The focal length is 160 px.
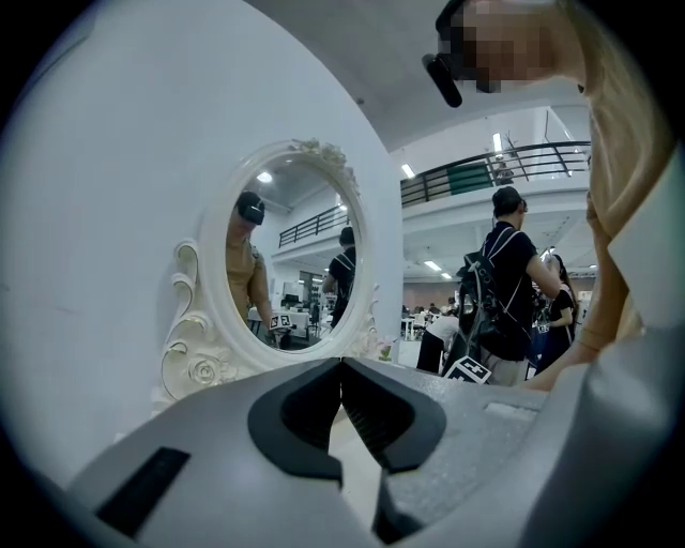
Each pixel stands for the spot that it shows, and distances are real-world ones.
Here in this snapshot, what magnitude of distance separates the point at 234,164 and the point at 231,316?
322 mm

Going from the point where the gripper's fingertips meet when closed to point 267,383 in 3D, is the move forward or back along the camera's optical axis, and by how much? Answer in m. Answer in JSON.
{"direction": "back", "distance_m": 0.044}

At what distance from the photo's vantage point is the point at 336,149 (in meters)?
0.461

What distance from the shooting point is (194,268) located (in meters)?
0.225

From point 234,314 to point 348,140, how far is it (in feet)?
2.472

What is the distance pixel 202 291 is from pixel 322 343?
13.86 inches

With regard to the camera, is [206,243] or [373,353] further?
[373,353]

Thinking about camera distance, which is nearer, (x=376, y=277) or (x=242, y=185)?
(x=242, y=185)

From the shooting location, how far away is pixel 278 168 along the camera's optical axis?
364 mm

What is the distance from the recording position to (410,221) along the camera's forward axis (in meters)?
2.752

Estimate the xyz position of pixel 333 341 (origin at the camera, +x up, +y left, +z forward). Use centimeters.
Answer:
(-21.3, 2.5, 48.7)

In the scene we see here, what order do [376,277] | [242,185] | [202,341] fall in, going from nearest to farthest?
[202,341], [242,185], [376,277]

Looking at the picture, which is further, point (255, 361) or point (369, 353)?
point (369, 353)

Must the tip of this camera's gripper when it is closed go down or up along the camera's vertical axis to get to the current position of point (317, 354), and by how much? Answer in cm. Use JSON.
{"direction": "down", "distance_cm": 17.6}

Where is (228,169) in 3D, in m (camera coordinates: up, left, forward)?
(0.225, 0.241, 0.267)

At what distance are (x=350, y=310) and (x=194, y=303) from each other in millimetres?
452

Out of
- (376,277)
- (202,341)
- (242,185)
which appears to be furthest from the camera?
(376,277)

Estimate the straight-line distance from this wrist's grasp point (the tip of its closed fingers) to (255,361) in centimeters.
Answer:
28.8

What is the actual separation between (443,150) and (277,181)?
4.499 m

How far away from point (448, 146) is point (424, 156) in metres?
0.654

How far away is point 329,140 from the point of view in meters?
0.483

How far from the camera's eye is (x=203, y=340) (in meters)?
0.231

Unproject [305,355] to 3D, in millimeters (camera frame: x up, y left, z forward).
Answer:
(-220, 97, 405)

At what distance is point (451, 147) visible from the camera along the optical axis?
2.752 meters

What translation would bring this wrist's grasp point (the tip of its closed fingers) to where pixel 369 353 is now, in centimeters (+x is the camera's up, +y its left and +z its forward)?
(-24.3, -9.8, 45.5)

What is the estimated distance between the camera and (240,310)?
0.292m

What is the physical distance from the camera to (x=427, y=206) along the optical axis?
246.9 centimetres
